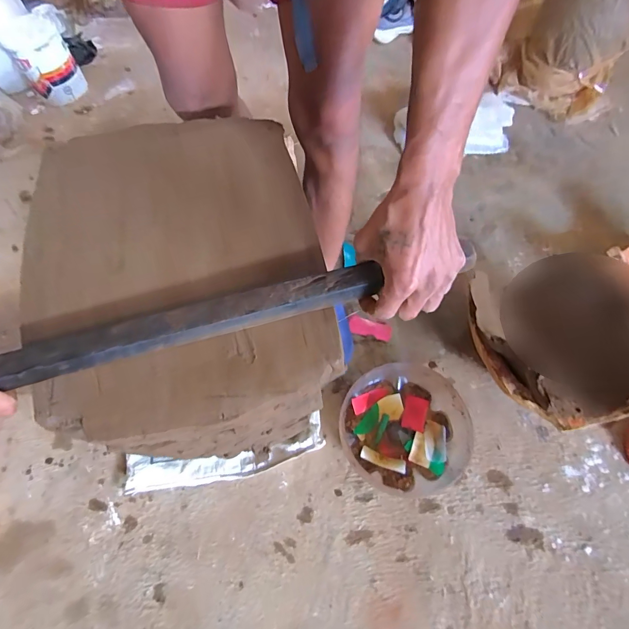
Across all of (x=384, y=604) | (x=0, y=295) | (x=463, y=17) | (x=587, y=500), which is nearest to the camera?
(x=463, y=17)

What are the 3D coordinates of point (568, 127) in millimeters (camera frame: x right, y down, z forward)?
(786, -580, 1185)

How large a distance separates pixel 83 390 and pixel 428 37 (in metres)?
0.432

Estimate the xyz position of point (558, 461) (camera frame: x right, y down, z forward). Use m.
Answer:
(0.505, 0.305, 0.767)

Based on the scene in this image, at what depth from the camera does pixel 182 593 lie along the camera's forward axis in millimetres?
669

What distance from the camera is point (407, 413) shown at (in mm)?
785

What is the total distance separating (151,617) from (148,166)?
78.2 centimetres

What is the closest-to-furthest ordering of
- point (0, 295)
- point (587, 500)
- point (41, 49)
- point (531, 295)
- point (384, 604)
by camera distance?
point (384, 604), point (587, 500), point (531, 295), point (0, 295), point (41, 49)

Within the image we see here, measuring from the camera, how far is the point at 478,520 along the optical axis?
2.345 ft

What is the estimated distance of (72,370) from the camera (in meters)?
0.340

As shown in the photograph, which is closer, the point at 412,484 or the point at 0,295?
the point at 412,484

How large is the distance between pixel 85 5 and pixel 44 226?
1.726m

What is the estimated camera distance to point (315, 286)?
37.0cm

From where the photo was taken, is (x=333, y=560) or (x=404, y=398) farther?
(x=404, y=398)

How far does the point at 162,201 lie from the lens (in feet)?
1.449

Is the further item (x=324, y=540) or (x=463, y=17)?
(x=324, y=540)

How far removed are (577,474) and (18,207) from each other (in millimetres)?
1640

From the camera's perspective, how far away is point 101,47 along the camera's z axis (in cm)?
144.7

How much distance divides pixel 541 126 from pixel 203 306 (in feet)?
4.422

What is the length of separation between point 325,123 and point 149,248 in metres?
0.279

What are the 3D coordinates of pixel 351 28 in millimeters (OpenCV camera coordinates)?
(42, -328, 432)

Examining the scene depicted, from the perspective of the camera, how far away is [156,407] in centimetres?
34.5

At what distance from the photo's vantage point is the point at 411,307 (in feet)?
1.195
